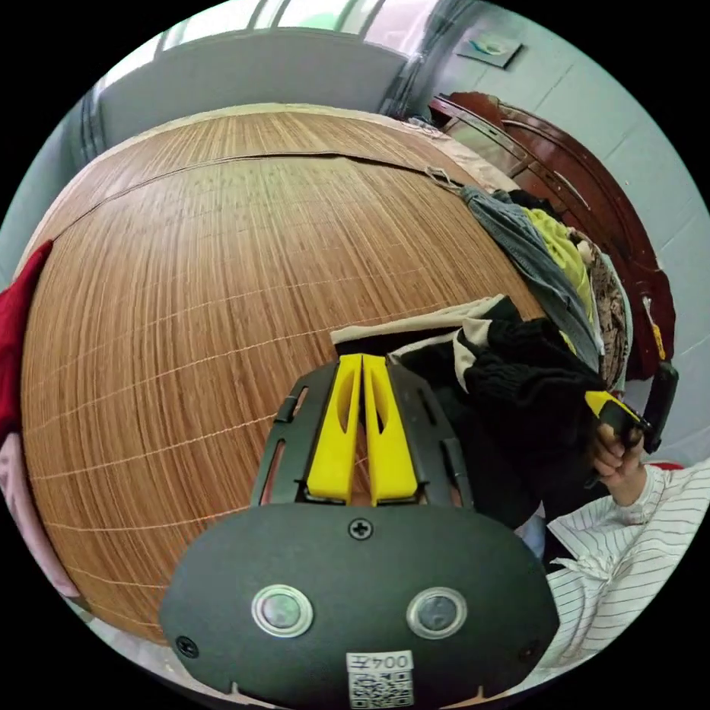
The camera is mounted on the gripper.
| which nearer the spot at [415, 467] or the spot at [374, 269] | The spot at [415, 467] |
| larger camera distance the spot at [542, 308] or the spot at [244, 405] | The spot at [542, 308] |
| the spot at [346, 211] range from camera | 0.381 meters |
